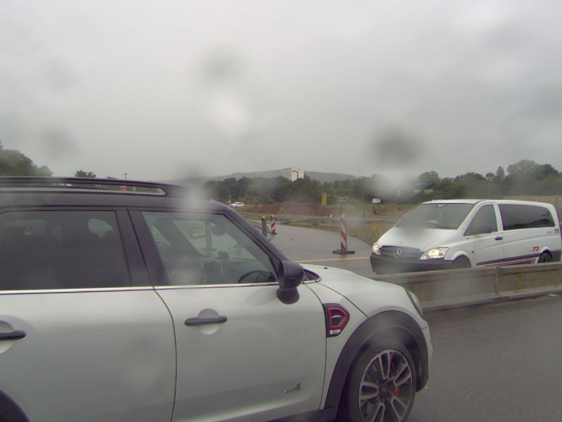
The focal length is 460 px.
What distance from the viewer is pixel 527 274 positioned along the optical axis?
30.5 feet

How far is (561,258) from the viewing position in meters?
10.0

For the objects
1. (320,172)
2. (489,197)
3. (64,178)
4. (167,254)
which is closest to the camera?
(64,178)

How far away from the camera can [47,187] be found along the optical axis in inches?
84.5

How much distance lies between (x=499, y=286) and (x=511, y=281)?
50 centimetres

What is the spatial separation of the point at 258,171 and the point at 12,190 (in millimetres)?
33832

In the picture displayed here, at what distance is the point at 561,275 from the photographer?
10304 millimetres

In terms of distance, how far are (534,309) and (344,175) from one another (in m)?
9.87

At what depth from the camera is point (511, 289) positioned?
876 centimetres

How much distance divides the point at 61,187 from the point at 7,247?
0.43 metres

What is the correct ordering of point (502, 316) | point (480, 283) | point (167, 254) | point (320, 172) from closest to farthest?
point (167, 254)
point (480, 283)
point (502, 316)
point (320, 172)

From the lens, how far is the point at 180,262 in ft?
7.72

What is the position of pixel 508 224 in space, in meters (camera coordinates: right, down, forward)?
(5.00, 0.29, 10.98)

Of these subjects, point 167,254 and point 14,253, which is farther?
point 167,254

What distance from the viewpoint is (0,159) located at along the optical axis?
720cm

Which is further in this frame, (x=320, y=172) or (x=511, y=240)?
(x=320, y=172)

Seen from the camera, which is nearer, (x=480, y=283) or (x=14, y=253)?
(x=14, y=253)

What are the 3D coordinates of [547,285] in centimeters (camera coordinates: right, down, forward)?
(512, 140, 966)

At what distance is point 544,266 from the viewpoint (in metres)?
9.82

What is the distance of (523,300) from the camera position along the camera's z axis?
915cm

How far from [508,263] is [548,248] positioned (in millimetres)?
3827

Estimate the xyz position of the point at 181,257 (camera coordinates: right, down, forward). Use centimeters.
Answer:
(-55, 24, 242)

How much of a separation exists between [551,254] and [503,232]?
7.42 ft
